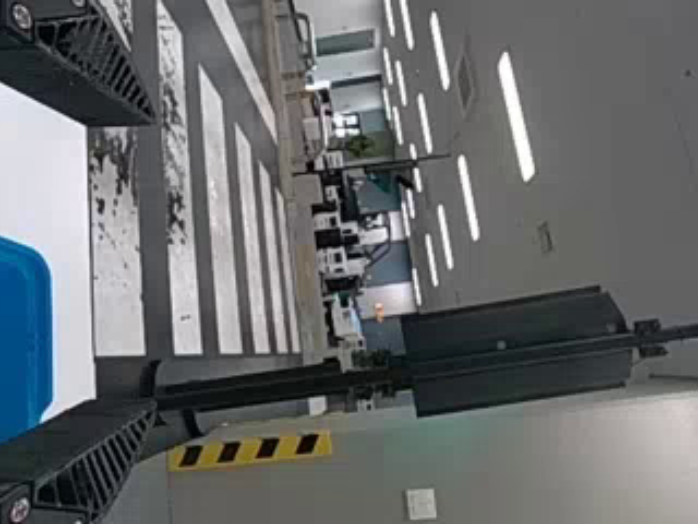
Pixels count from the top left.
Operator: Measure how far pixel x=459, y=311 and pixel x=201, y=328 are from each other.
a: 186 cm
b: 104 cm
c: 58 cm
Robot: a: 186 cm
Operator: Measure how far pixel x=657, y=156 and pixel x=83, y=140 are from each other.
a: 138 cm
b: 64 cm
c: 30 cm
d: 294 cm
Robot: d: 294 cm
Operator: Measure how far pixel x=583, y=86 and pixel x=347, y=79 are from each other.
a: 206 cm
b: 44 cm
c: 95 cm
d: 448 cm
Robot: d: 448 cm
Operator: Need to know if pixel x=583, y=276 is further from the camera than pixel x=657, y=156.
a: No
b: Yes
Robot: b: Yes
